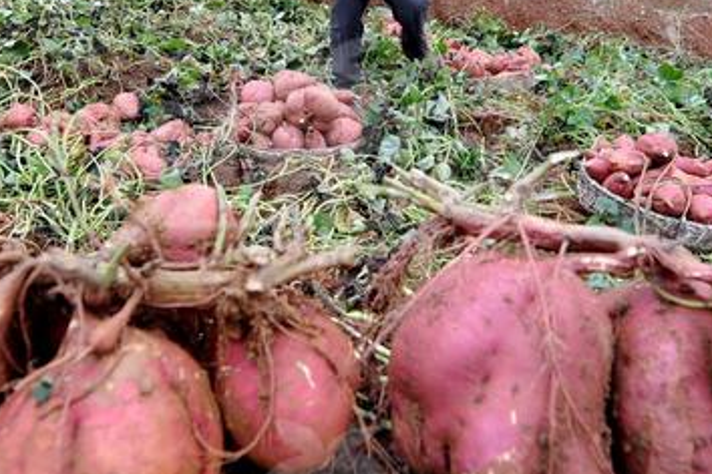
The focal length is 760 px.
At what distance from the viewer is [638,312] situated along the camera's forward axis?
144 cm

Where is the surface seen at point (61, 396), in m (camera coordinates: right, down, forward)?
(-0.45, 0.24, 1.16)

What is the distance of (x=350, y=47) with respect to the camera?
15.7ft

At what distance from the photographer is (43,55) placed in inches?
158

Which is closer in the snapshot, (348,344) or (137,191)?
(348,344)

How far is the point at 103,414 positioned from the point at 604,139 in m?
3.22

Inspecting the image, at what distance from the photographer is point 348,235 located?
271cm

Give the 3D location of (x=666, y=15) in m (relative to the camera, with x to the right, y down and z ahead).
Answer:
(3.94, -2.83, 9.70)

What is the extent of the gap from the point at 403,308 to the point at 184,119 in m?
2.43

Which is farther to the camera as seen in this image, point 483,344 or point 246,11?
point 246,11

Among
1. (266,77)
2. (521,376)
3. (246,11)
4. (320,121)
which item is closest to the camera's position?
(521,376)

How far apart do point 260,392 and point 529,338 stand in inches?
18.5

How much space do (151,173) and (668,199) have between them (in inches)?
79.4

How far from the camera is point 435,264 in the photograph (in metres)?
2.40

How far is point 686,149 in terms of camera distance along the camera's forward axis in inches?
161

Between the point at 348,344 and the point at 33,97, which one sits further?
the point at 33,97

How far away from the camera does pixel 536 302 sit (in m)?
1.35

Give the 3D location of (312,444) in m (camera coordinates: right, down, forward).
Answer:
(-0.08, 0.36, 1.34)

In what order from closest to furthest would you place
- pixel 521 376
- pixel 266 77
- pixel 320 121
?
1. pixel 521 376
2. pixel 320 121
3. pixel 266 77

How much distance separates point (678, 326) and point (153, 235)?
3.07 ft

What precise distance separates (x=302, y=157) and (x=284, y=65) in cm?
151

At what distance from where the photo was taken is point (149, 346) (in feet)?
4.10

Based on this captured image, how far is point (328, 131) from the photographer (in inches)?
136
